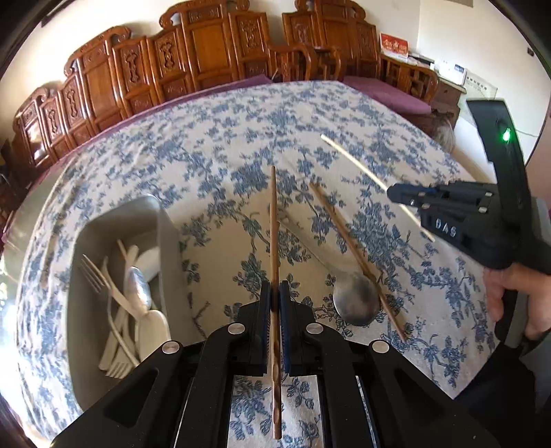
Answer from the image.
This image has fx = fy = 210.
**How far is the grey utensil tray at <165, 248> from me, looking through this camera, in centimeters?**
16.3 cm

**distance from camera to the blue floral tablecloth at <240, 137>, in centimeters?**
33.5 cm

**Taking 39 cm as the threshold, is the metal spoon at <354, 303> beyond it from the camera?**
nope

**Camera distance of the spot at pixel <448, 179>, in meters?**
0.271 m

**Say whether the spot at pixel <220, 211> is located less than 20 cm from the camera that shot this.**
nope

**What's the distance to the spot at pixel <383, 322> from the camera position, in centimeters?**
16.0 cm

